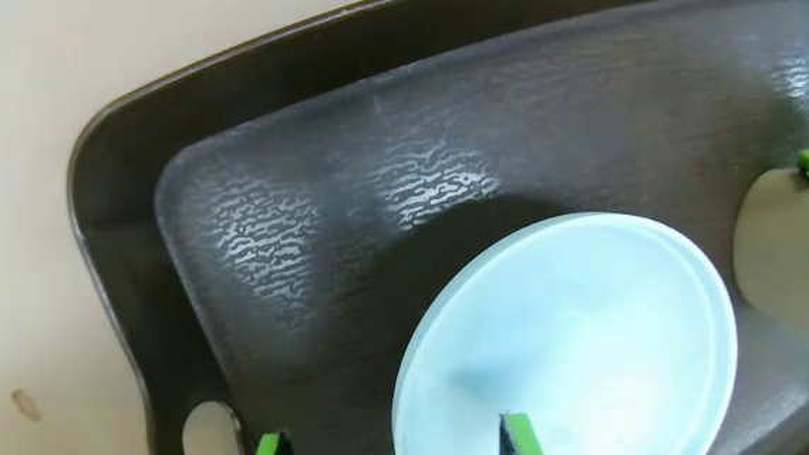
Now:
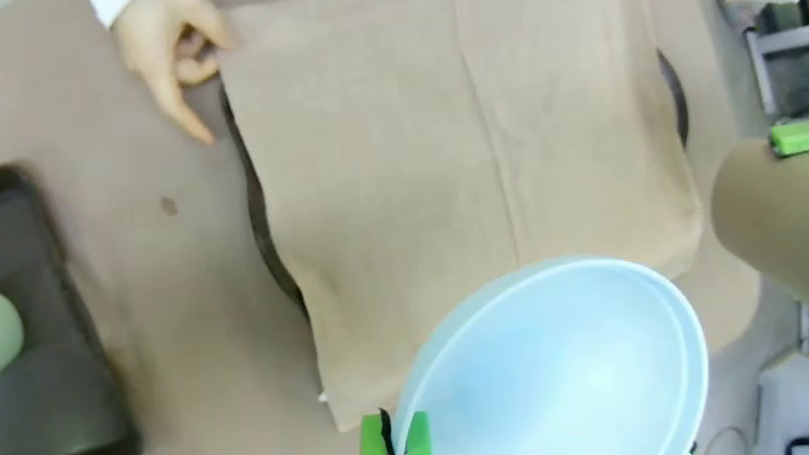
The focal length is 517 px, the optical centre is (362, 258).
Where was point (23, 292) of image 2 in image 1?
out of view
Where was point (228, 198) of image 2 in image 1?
[129, 402]
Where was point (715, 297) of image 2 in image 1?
out of view
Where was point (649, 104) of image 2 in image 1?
out of view
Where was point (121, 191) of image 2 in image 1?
out of view
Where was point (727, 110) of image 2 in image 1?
out of view
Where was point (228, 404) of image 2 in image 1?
out of view
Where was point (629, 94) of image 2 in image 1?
out of view
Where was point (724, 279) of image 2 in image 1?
out of view
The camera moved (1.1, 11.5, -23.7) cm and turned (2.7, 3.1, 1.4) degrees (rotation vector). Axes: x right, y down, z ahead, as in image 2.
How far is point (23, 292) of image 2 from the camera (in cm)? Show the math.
In image 1: out of view, so can't triangulate
Depth by eye: about 39.0 cm
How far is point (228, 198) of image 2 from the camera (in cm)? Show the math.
In image 1: (129, 402)
Lens distortion: too large to triangulate
Depth by eye: about 41.0 cm
